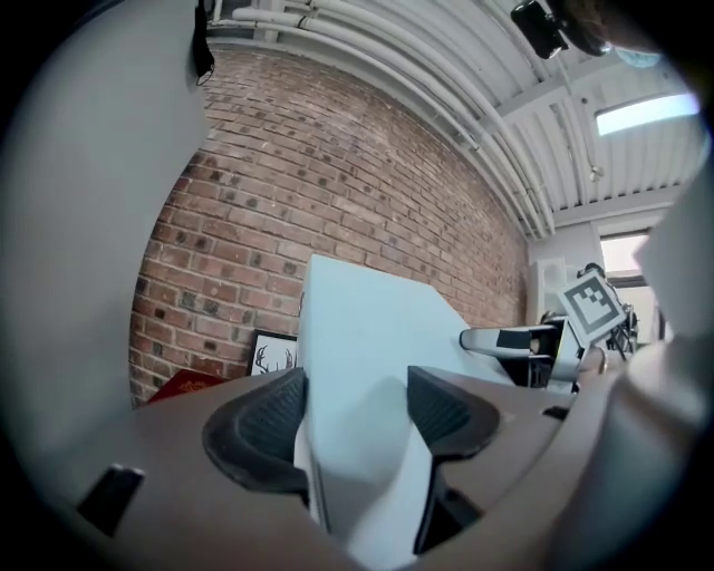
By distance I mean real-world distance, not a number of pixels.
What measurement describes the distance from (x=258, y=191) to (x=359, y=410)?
0.658 m

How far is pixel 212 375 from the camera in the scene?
1.298 feet

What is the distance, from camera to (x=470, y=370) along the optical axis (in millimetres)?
125

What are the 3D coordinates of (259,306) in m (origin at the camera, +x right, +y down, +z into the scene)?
(-0.300, 0.063, 0.480)

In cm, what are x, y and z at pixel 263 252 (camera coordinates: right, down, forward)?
(-29.3, -10.6, 49.2)

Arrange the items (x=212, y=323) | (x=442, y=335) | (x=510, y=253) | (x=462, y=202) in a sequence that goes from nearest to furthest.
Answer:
(x=442, y=335)
(x=212, y=323)
(x=462, y=202)
(x=510, y=253)

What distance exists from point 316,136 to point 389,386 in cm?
88.1

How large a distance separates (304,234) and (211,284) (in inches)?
13.31

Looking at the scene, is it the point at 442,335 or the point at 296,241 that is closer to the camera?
the point at 442,335

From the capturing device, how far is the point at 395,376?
103mm

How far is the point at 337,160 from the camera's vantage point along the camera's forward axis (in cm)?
61.7

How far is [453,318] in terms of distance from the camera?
0.170 meters

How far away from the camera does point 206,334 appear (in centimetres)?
40.3

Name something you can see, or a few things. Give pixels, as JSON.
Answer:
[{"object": "folder", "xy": [367, 334]}]

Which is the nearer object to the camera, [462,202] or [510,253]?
[462,202]

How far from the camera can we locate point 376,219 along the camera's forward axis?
2.241 ft

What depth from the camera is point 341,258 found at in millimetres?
607

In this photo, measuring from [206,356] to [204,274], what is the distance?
0.823ft
